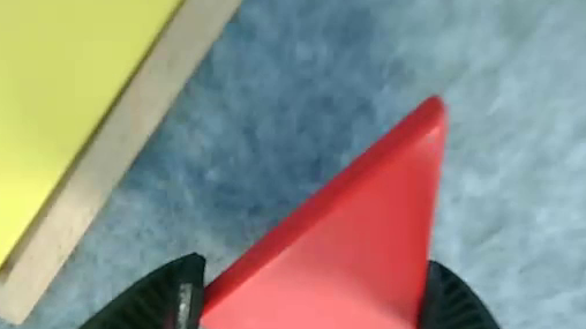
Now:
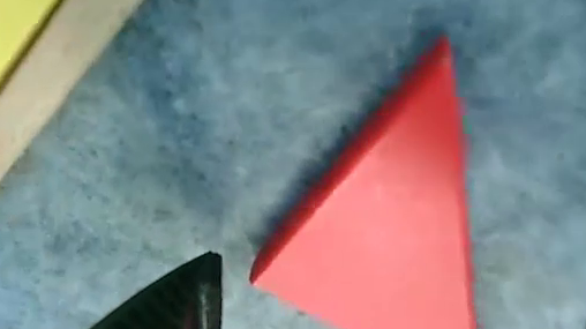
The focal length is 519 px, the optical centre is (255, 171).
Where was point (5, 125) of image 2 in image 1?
[65, 219]
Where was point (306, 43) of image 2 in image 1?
[309, 107]
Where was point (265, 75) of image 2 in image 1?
[280, 139]
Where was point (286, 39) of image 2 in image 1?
[293, 107]
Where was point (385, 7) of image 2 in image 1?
[365, 69]
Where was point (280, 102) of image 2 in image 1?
[295, 159]
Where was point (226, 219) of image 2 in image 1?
hidden
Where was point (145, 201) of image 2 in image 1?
hidden
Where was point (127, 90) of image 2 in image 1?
[165, 173]
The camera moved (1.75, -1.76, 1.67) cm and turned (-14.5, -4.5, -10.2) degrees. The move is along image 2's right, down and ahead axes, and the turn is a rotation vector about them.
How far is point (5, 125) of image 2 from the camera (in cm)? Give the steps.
Same point in image 1: (65, 219)
Lens distortion: small
With the camera's turn undone = (65, 219) rotated by (14.5, 4.5, 10.2) degrees = (114, 57)
Shift in x = 114 − 5 = 109 px
Pixels from centre = 114 − 255 = -141 px
Depth = (focal length × move right − pixels from centre × move ahead) / shift = (519 × 1.75 − (-141) × 1.67) / 109 = (908.25 − (-235.47)) / 109 = 1143.72 / 109 = 10.5 cm
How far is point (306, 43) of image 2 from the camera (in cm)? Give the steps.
Same point in image 1: (309, 107)
Lens distortion: small
With the camera's turn undone = (309, 107) rotated by (14.5, 4.5, 10.2) degrees = (379, -19)
Shift in x = 379 − 306 = 73 px
Pixels from centre = 379 − 255 = 124 px
Depth = (focal length × move right − pixels from centre × move ahead) / shift = (519 × 1.75 − 124 × 1.67) / 73 = (908.25 − 207.08) / 73 = 701.17 / 73 = 9.6 cm
